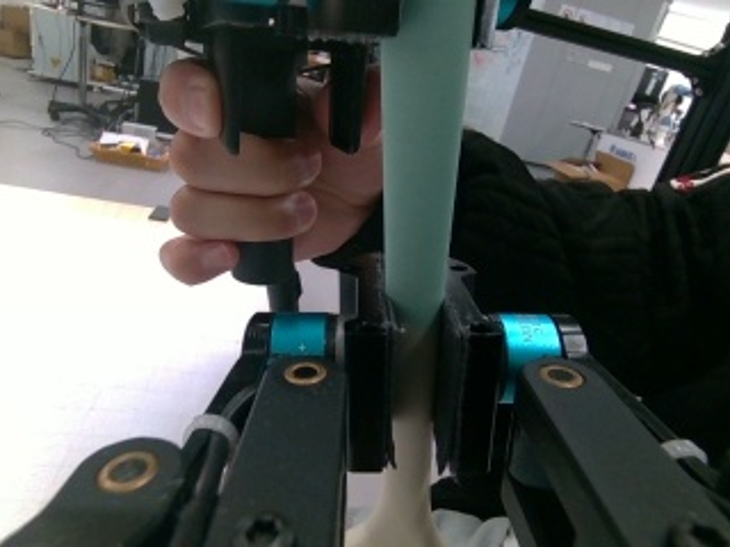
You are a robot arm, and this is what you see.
[request] Tell me how far into the scene the surface at (67, 169) sits, measured from the camera. In centimeters, please.
[reply] 244.6 centimeters.
[request] Compute the norm of the vector from the surface at (530, 493) to the surface at (379, 456). In centimeters, please.
[reply] 2.4 centimeters.
[request] Point to a spatula, then give the depth in centimeters.
[reply] (425, 172), 7.6 centimeters
